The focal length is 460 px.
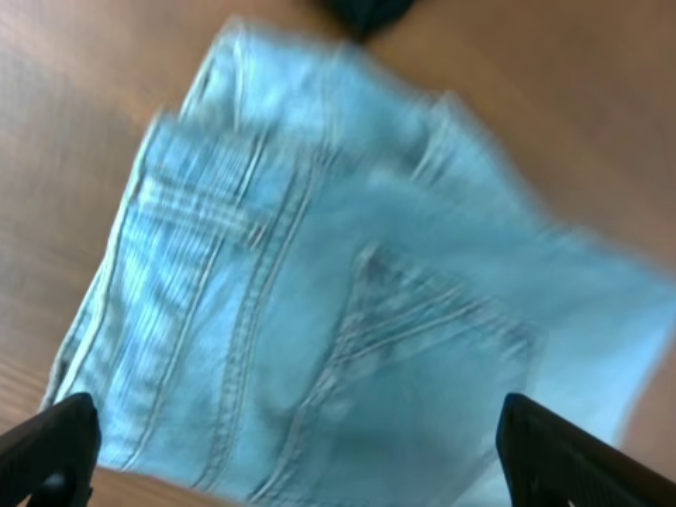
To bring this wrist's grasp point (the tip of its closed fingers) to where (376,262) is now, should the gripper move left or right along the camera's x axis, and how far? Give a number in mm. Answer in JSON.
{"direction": "right", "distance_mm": 30}

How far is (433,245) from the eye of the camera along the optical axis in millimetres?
270

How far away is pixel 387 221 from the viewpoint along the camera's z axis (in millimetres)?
256

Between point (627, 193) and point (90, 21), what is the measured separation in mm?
335

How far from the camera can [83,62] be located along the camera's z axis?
193 millimetres

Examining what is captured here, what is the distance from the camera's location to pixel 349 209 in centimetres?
24.7

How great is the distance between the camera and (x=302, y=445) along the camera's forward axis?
26.2cm

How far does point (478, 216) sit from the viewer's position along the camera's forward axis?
0.911 ft

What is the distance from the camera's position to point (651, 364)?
358 millimetres

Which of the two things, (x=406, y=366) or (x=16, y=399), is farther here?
(x=406, y=366)

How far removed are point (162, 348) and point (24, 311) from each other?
6.5 centimetres

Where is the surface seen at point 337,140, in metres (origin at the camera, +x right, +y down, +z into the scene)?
(-0.001, -0.058, 0.235)

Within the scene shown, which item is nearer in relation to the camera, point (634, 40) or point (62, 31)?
point (62, 31)

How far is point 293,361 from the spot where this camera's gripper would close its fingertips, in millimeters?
159

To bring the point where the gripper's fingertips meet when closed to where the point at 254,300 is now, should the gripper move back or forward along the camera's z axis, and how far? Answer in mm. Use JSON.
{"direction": "forward", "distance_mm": 141}

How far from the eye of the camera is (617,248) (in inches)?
12.85

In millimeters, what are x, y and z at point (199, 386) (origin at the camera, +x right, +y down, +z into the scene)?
(-73, 70, 233)

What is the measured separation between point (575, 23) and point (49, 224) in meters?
0.312

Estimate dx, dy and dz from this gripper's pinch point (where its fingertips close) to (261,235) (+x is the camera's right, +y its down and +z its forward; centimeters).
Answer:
(-3.1, -4.3, 13.6)

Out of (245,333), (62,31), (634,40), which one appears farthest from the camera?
(634,40)

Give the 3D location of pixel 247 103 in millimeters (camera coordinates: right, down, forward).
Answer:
(-45, -73, 220)

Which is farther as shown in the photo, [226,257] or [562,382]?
[562,382]

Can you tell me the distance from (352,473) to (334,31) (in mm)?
251

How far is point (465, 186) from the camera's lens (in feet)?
0.888

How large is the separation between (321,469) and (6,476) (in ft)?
0.758

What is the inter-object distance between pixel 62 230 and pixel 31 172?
0.028 m

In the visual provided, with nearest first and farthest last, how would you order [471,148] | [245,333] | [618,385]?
[245,333], [471,148], [618,385]
